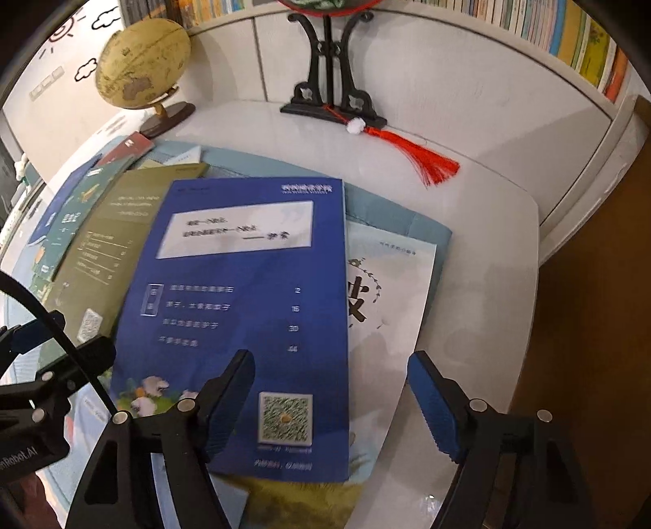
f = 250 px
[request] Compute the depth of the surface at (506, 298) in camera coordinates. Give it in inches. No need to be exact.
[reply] about 6 inches
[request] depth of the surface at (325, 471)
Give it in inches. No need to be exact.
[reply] about 4 inches
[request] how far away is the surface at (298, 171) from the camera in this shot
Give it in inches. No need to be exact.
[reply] about 8 inches
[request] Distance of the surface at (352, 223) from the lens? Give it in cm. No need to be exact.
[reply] about 16 centimetres
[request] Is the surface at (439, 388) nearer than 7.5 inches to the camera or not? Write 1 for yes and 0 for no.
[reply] 1
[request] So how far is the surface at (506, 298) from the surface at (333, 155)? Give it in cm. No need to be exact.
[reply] about 20 centimetres
